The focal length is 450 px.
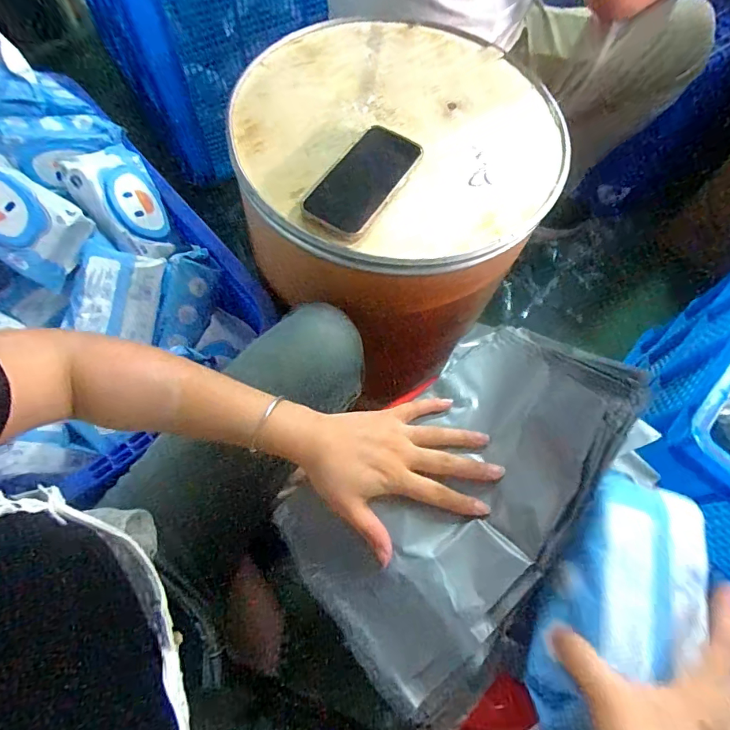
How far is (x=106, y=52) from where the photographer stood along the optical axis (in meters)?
1.471

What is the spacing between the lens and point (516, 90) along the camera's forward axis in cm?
57.3

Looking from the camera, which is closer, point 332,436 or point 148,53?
point 332,436

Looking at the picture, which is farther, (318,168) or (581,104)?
(581,104)

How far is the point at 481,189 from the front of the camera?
51.6 centimetres

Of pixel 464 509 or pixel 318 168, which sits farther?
pixel 318 168

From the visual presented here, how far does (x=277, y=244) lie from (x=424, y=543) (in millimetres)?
454

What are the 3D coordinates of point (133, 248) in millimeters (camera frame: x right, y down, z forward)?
(-349, -175, 676)

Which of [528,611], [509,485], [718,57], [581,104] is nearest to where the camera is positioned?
[528,611]

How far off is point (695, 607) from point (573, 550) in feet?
0.295

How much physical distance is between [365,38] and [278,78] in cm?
14.9

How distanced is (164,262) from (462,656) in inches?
24.48

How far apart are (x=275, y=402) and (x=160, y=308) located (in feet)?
1.150

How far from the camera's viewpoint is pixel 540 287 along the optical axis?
3.926 ft

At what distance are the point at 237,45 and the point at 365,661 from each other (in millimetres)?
1391

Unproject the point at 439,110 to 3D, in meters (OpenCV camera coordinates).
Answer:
(0.096, -0.325, 0.573)

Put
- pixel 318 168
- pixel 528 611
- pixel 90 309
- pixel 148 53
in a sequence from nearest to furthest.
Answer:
pixel 528 611
pixel 318 168
pixel 90 309
pixel 148 53

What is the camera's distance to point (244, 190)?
0.504 meters

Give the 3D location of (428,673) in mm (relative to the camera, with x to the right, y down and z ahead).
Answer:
(49, 237, 345)

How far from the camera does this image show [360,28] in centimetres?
63.7

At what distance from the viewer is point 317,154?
0.530 metres

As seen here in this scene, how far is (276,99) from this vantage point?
569 mm

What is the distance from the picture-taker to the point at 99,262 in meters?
0.619
